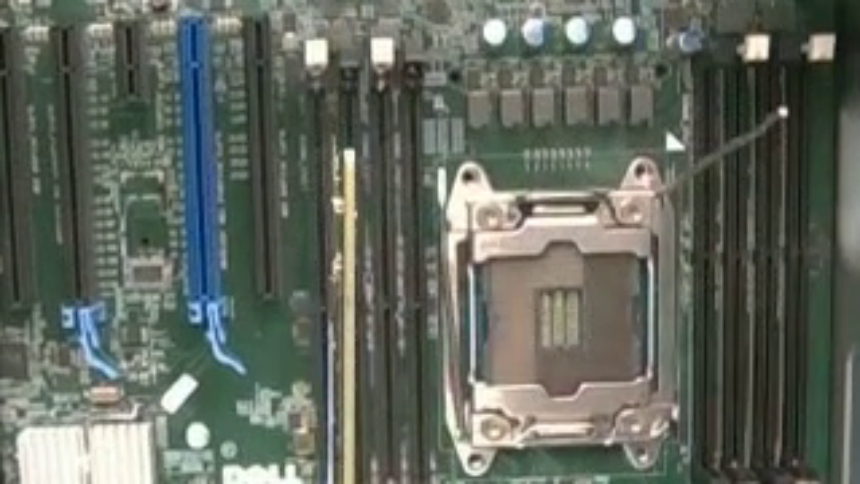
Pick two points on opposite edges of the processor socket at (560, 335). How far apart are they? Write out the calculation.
True size: about 8.4 cm
Endpoints: (556, 192), (564, 444)
Size in the image = sqrt((564 - 556)^2 + (444 - 192)^2) = 252 px
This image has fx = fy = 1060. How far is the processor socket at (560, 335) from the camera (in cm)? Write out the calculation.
Depth = focal length * true size / size in the image = 1060 * 8.4 / 252 = 35.3 cm
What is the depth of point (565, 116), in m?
0.340
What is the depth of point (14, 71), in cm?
34.1
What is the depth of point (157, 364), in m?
0.356
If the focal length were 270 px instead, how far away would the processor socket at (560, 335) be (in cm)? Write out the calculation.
Depth = focal length * true size / size in the image = 270 * 8.4 / 252 = 9.0 cm
